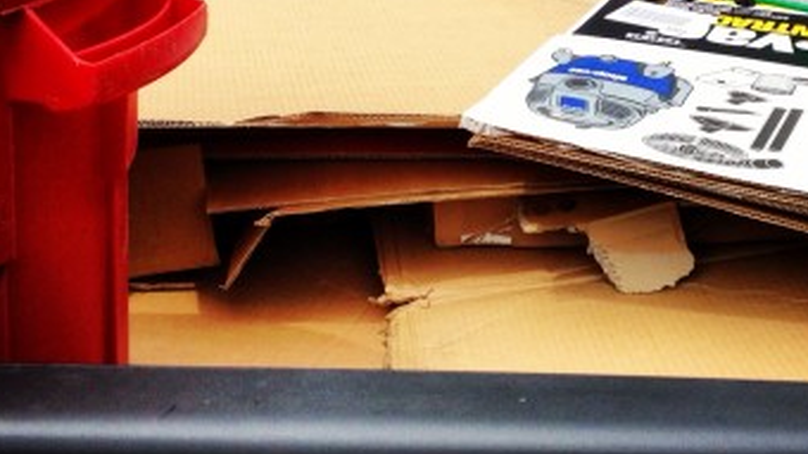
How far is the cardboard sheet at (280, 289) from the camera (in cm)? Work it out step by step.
Edge pixels: (128, 309), (384, 310)
Real size ≈ 19.5 cm
Size in pixels = sqrt((384 - 128)^2 + (310 - 309)^2) = 256 px
Focal length ≈ 1490 px
Depth = focal length * real size / size in pixels = 1490 * 19.5 / 256 = 113.5 cm
